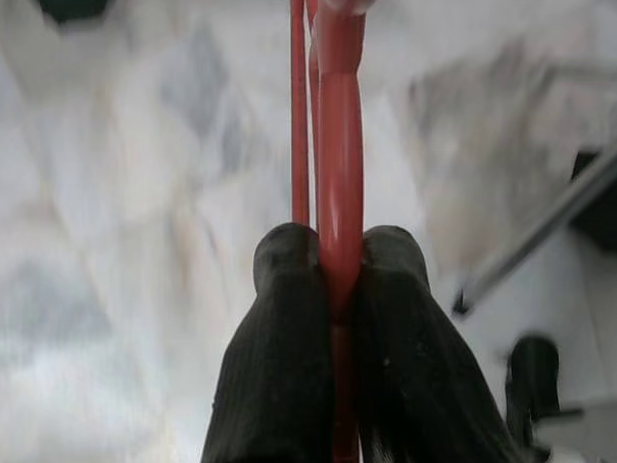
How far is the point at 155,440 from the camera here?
1.984ft

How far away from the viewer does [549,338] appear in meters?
0.609

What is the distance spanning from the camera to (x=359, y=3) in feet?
0.212

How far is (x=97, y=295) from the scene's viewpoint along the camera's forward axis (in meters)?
0.623

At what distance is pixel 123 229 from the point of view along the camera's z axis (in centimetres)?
63.5

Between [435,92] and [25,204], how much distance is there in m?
0.676

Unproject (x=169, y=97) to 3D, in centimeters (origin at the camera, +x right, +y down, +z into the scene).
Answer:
(-22.5, -21.5, 65.8)

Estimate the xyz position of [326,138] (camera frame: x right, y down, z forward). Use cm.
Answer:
(0.3, -1.7, 7.6)

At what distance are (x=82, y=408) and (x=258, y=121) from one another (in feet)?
1.701

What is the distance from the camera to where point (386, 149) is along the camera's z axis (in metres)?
0.645

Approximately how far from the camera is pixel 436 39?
2.192 feet

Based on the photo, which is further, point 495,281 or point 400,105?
point 400,105

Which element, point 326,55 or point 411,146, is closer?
point 326,55

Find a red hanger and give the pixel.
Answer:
(339, 141)

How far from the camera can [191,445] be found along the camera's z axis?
60.3 centimetres

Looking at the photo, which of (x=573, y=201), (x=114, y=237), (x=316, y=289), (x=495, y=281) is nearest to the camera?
(x=316, y=289)

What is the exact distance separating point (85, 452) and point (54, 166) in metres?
0.443
